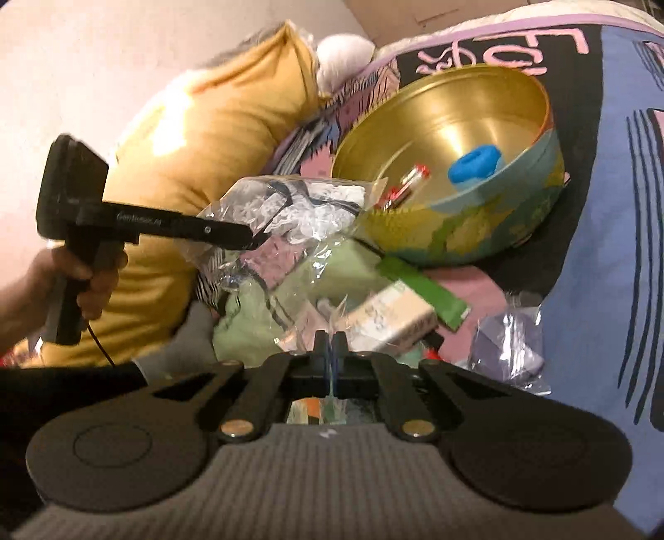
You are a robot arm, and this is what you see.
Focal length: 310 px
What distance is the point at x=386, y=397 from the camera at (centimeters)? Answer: Approx. 6.8 cm.
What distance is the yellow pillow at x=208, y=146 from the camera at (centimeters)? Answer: Approx. 58.9 cm.
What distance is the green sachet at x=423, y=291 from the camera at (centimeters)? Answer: Approx. 26.7 cm.
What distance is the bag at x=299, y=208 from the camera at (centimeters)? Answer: Approx. 25.5 cm.
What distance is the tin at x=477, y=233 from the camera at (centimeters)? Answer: Approx. 23.7 cm.
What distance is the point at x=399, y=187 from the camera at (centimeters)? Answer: Approx. 37.8 cm.
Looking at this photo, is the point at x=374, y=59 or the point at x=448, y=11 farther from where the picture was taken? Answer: The point at x=448, y=11.
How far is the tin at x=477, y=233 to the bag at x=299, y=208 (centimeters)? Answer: Approx. 15.1 cm.
